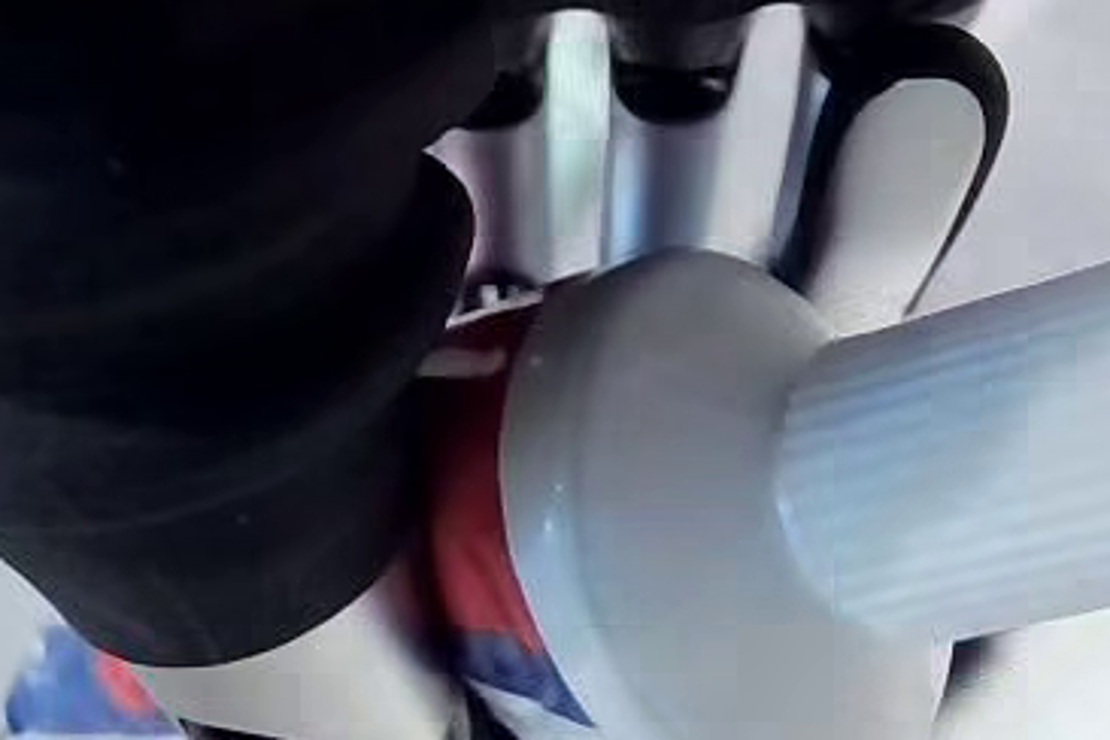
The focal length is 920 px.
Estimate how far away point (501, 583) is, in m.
0.082
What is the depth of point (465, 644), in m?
0.089
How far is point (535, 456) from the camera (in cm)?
7.9
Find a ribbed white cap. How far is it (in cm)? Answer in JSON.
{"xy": [1069, 444], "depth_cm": 7.0}
